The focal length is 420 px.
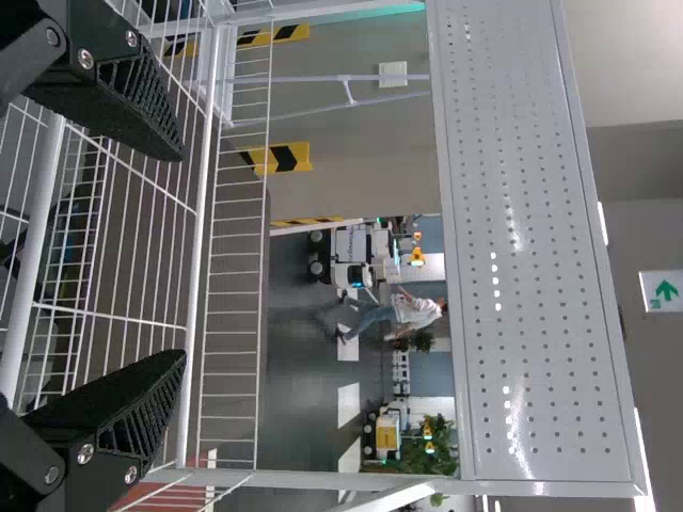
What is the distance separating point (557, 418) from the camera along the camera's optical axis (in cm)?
46.9

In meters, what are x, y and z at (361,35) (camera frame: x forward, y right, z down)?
(1.875, 0.067, -0.979)

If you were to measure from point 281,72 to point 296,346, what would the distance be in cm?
301.7

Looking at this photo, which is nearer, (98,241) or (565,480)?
(565,480)

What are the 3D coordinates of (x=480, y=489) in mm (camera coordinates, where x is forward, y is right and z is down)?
(458, 148, 260)

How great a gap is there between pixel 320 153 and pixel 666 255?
6.781 ft

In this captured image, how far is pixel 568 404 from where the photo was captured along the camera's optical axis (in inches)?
18.52

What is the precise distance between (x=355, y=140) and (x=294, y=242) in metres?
2.811

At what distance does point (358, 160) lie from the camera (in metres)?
1.768

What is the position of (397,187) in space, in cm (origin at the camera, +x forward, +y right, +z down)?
(202.8, 24.6, -32.0)

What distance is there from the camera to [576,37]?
167.5 cm

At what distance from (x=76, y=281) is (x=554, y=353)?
651mm

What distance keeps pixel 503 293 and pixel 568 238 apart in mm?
108

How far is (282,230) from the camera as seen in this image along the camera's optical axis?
268.5 centimetres

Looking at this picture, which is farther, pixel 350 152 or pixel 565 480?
pixel 350 152

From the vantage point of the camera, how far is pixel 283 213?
2389mm

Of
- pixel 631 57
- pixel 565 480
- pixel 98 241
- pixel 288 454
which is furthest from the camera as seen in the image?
pixel 288 454

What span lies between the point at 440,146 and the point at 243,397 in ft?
2.811

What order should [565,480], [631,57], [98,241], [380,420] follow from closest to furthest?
[565,480], [98,241], [631,57], [380,420]

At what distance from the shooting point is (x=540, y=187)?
0.539m

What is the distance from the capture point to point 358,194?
6.932 feet

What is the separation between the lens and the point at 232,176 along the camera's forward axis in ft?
3.845

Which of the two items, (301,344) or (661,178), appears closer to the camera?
(661,178)
